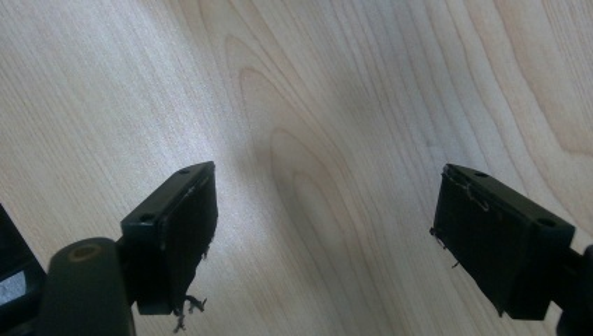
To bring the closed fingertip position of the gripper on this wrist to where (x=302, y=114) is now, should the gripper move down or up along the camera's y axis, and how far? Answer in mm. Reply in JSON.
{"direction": "up", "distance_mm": 30}

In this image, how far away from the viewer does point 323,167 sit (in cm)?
13.9

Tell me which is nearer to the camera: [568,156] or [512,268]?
[512,268]

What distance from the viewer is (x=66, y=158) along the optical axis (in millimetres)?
134

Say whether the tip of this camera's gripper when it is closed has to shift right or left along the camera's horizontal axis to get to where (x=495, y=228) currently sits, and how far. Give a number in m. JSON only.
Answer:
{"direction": "right", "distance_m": 0.040}

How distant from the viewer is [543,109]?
0.459 feet

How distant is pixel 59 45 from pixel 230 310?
0.139 meters

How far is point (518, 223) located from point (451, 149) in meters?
0.079

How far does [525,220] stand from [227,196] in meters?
0.109

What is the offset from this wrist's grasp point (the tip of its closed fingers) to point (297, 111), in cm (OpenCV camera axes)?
(-0.8, -3.2, 2.3)

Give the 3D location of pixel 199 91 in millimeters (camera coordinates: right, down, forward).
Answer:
(-42, -33, 133)

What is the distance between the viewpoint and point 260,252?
14.2 cm

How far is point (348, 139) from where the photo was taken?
0.453 ft

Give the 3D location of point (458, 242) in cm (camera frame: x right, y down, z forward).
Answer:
(4.8, 2.2, 9.0)

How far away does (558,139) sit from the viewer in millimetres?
142

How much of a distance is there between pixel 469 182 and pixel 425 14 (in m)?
0.086

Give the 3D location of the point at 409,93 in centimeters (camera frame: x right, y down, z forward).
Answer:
(5.1, -3.4, 13.6)

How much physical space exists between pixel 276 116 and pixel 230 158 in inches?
1.10

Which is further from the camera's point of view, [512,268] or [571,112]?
[571,112]

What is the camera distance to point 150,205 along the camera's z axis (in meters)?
0.071

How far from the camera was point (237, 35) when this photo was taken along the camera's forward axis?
130 millimetres

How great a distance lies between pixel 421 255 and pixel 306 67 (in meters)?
0.104

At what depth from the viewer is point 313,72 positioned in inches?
5.26

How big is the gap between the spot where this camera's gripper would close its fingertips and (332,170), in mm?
29
